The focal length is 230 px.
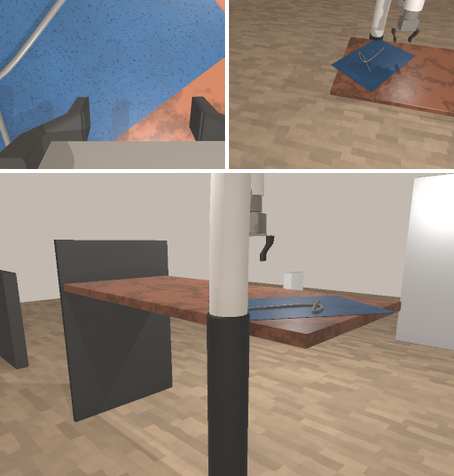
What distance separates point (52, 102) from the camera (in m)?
0.291

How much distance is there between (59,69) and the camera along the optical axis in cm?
27.4

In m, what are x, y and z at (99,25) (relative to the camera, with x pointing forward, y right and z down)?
(0.250, -0.014, -0.065)

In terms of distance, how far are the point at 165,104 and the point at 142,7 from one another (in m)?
0.119

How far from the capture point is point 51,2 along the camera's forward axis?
246 millimetres

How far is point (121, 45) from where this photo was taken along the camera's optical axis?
0.843 ft

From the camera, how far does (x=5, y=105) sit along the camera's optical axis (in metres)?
0.297

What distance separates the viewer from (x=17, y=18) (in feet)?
0.837

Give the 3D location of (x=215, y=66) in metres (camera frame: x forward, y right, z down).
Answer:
(0.259, 0.119, -0.021)

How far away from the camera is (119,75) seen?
0.888ft

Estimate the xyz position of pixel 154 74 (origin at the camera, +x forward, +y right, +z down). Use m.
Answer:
(0.267, 0.049, -0.012)

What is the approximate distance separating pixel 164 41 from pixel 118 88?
0.078 m

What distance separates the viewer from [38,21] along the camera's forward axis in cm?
25.4

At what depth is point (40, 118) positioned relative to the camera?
0.300 metres
